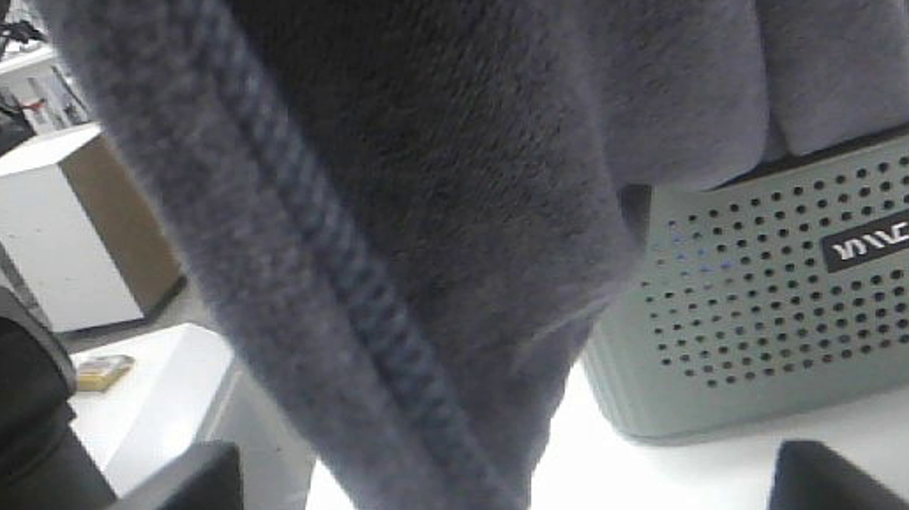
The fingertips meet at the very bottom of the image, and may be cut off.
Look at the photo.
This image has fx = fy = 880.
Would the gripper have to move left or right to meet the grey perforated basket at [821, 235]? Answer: right
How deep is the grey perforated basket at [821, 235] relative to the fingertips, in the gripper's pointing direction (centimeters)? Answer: 25.1
